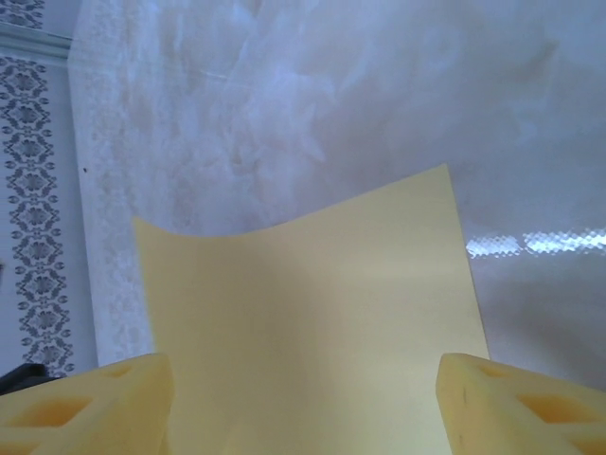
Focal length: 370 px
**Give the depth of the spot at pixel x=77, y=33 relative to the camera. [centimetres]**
The depth of the spot at pixel x=77, y=33 is 56.1 centimetres.

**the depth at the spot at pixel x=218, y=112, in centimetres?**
The spot at pixel x=218, y=112 has a depth from the camera of 22.8 centimetres.

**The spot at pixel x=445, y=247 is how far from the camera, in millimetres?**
The range from the camera to the spot at pixel x=445, y=247 is 117 millimetres.

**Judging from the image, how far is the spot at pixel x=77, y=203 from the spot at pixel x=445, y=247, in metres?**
As the crow flies, the spot at pixel x=77, y=203 to the spot at pixel x=445, y=247 is 0.700 metres.

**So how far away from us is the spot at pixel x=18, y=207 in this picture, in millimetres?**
The spot at pixel x=18, y=207 is at a depth of 606 millimetres.

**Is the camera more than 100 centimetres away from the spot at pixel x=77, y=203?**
no

